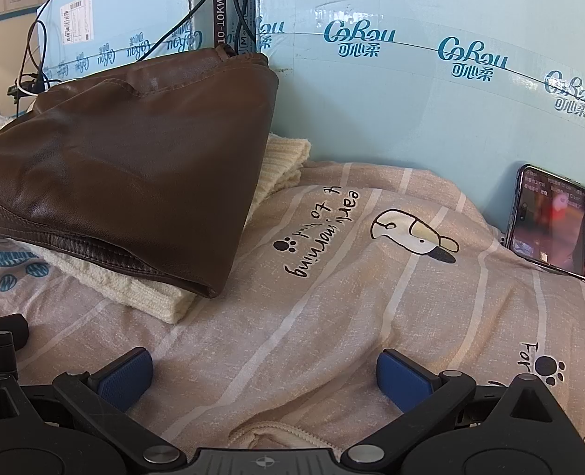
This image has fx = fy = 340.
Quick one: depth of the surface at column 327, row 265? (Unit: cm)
Approx. 19.7 cm.
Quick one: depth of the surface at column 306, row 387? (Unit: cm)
Approx. 12.5 cm.
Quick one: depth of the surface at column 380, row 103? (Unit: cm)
Approx. 24.8 cm.
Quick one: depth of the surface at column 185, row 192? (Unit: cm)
Approx. 15.3 cm.
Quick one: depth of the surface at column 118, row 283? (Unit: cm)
Approx. 15.8 cm.
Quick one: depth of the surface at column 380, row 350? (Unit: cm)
Approx. 14.7 cm.
